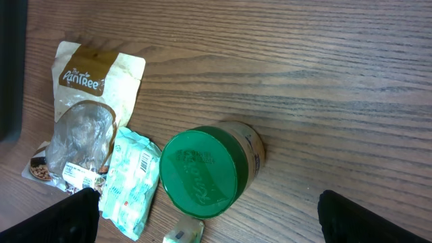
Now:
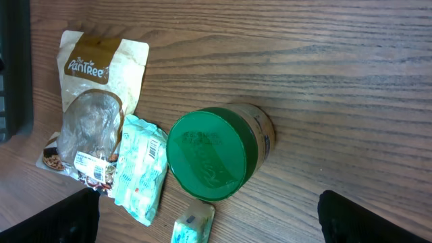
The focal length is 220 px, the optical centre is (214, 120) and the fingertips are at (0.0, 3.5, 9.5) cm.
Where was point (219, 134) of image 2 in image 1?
[211, 153]
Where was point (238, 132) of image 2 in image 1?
[230, 152]
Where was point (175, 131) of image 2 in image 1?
[169, 149]
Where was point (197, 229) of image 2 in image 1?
out of view
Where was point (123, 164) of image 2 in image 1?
[113, 176]
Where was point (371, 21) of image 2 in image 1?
[355, 52]
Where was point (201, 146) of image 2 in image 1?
[194, 164]
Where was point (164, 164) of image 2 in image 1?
[155, 178]
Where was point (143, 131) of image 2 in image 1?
[135, 145]
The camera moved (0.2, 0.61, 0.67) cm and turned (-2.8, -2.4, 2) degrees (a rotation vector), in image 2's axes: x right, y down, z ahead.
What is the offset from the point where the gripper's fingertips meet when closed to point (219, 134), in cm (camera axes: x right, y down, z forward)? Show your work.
Same point in image 1: (211, 153)
Lens distortion: small
Corrected for the turn = (211, 153) rotated by (2.8, 2.4, -2) degrees = (221, 142)
Shift in y = 142 - 134 = 8 px, too small to triangulate
Depth ≈ 14.7 cm
Right of the camera = (x - centre x) · depth / focal length = (219 - 214) · 14.7 / 220 = 0.3 cm
Down from the camera = (y - centre y) · depth / focal length = (134 - 120) · 14.7 / 220 = 0.9 cm
Offset = (right, down, depth) - fingertips = (0.3, 0.9, 14.7) - (0.0, 3.5, 9.5) = (0.3, -2.6, 5.2) cm
If I closed now, would that point be between the fingertips? no
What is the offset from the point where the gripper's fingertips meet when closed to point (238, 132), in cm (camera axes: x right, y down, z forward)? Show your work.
Same point in image 1: (230, 152)
Lens distortion: small
Corrected for the turn = (230, 152) rotated by (2.8, 2.4, -2) degrees = (240, 140)
Shift in y = 140 - 132 = 8 px, too small to triangulate
Depth ≈ 14.3 cm
Right of the camera = (x - centre x) · depth / focal length = (238 - 214) · 14.3 / 220 = 1.6 cm
Down from the camera = (y - centre y) · depth / focal length = (132 - 120) · 14.3 / 220 = 0.8 cm
Offset = (right, down, depth) - fingertips = (1.6, 0.8, 14.3) - (0.0, 3.5, 9.5) = (1.6, -2.7, 4.8) cm
If I closed now, would that point be between the fingertips? no
